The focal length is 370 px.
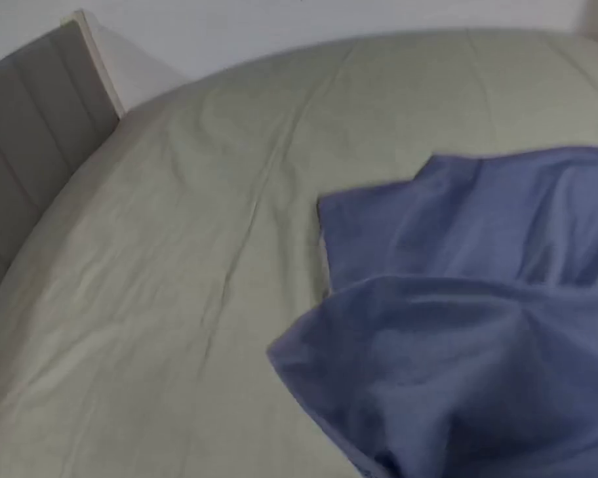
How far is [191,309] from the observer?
0.323 m

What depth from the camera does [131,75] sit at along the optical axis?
105.8cm

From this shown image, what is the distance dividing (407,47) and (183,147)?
0.528 meters

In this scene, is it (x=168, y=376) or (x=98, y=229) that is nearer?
(x=168, y=376)

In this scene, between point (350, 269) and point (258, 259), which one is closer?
point (350, 269)

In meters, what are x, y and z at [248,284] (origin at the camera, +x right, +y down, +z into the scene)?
(-0.043, 0.037, 0.321)

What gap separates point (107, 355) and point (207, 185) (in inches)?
9.51

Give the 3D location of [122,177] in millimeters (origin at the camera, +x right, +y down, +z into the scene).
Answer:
(-318, -121, 639)

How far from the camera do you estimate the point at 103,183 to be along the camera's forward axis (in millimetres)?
656

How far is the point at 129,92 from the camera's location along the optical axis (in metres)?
1.087

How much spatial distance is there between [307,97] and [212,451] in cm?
56.9

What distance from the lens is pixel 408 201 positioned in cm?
32.3

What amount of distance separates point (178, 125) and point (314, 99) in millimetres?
293

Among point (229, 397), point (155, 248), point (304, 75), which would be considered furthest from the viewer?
point (304, 75)

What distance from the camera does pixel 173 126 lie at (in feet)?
2.449

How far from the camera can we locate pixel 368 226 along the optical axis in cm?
31.9

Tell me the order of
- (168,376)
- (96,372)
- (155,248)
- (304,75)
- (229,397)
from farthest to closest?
(304,75) > (155,248) > (96,372) > (168,376) > (229,397)

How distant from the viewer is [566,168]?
0.974 ft

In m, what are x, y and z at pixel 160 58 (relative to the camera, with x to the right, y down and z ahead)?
(-0.435, -0.543, 1.027)

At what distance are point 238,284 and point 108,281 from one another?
0.189m

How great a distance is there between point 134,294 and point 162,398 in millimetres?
140

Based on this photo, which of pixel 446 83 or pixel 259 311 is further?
pixel 446 83

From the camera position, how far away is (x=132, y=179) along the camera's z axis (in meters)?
0.608
